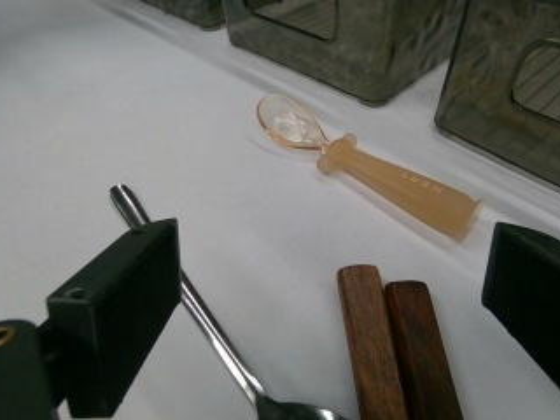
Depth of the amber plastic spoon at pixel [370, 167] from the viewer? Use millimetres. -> About 184 millimetres from the camera.
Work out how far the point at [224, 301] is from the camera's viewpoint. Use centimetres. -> It's roughly 15.3 centimetres from the lens.
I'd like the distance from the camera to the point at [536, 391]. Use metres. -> I'd say 0.120 metres.
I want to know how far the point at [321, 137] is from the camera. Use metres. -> 0.216 metres from the camera.
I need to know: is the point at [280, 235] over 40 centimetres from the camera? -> No
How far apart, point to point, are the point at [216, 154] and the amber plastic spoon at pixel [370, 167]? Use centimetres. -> About 8.6 centimetres apart.
